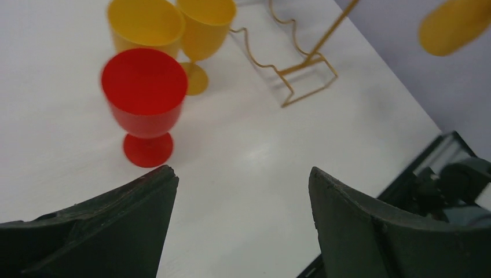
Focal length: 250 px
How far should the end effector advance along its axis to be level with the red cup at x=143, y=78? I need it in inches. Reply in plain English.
The forward offset of the red cup at x=143, y=78 from the gripper's fingertips along the gripper's pointing direction is 5.0 inches.
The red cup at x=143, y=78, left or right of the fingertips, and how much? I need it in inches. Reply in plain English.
Measured sideways from the fingers, the position of the red cup at x=143, y=78 is 4.1 inches left.
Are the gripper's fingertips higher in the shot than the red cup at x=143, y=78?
No.
